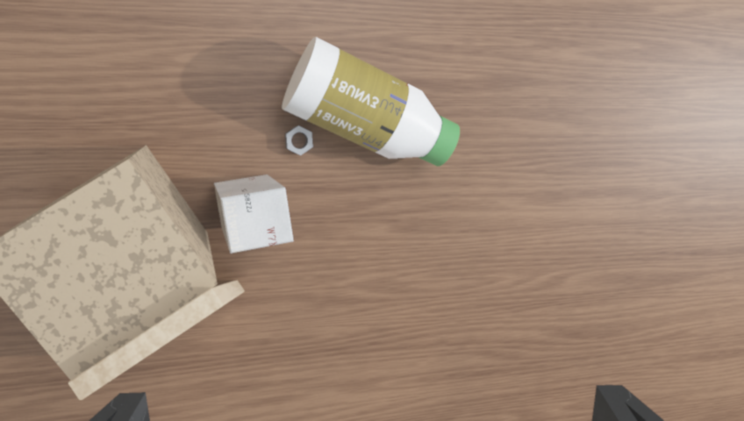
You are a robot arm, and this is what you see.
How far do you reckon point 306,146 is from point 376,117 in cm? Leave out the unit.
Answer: 5.4
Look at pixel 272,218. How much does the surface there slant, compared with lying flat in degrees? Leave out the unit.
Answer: 0
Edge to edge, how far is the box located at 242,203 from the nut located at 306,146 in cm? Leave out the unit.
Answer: 2.0
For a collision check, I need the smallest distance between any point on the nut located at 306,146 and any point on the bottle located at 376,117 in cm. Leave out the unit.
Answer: 0.8
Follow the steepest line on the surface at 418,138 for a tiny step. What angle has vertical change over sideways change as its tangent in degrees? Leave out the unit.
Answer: 32
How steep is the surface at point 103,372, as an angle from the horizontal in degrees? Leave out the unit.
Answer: 16
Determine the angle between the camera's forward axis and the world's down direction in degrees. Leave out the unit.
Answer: 18
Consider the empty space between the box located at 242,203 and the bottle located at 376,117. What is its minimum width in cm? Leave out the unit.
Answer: 4.0
